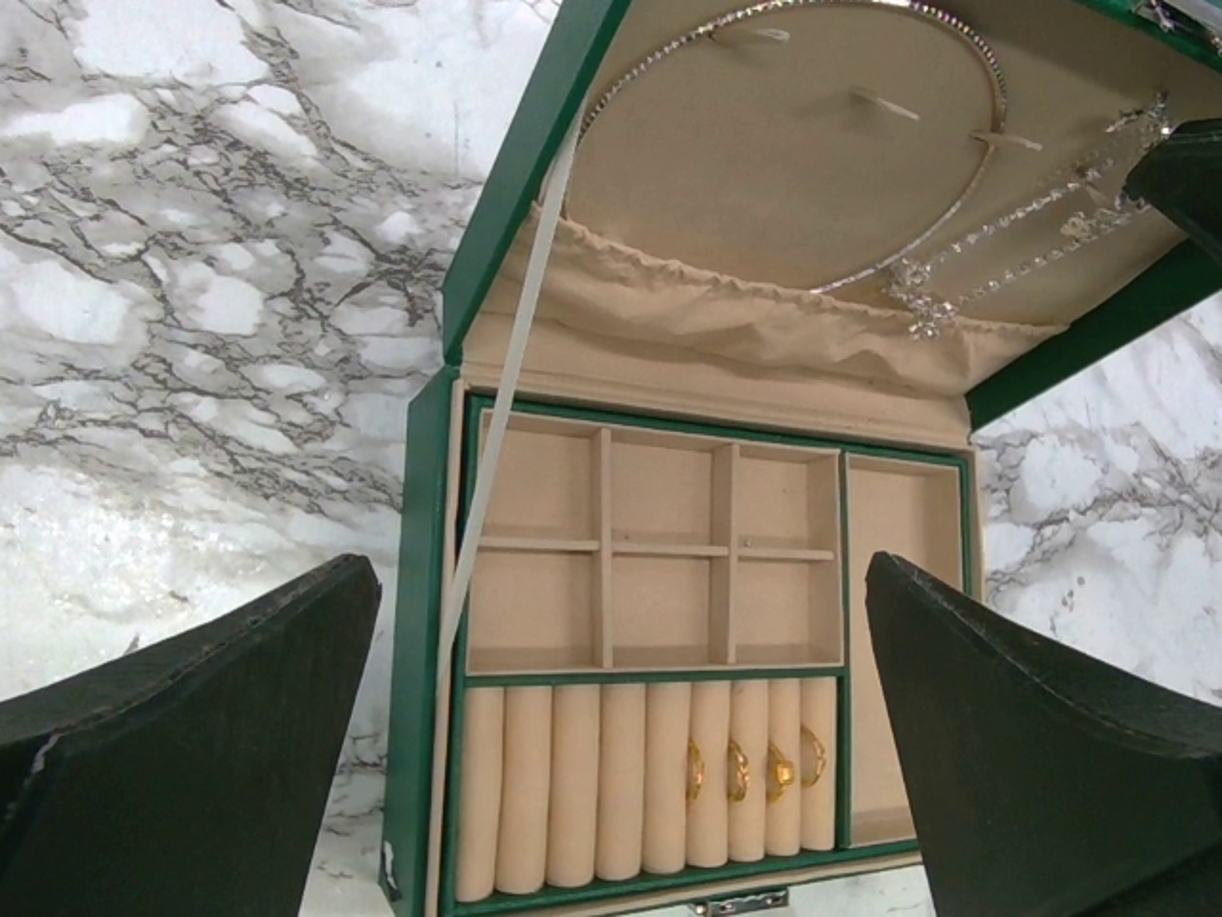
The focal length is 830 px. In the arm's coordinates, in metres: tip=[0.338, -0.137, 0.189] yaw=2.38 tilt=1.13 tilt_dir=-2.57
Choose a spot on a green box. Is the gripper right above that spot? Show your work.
Green box: at (424, 574)
Where the gripper would land: (468, 598)
Error right in the image ≈ -0.009 m
Error up in the image ≈ 0.008 m
Image right, in the arm's axes = (cos(yaw), sin(yaw)) = (cos(2.38), sin(2.38)) = (-0.724, 0.690)
Image up, in the arm's axes = (-sin(yaw), cos(yaw)) = (-0.690, -0.724)
Move = error right * image right + error up * image up = -0.009 * (-0.724, 0.690) + 0.008 * (-0.690, -0.724) = (0.001, -0.012) m
Target = tip + move = (0.338, -0.137) + (0.001, -0.012) = (0.339, -0.149) m
Distance to move = sqrt(0.001^2 + (-0.012)^2) = 0.012 m
Lined up (within 0.02 m)? 0.012 < 0.02, so yes
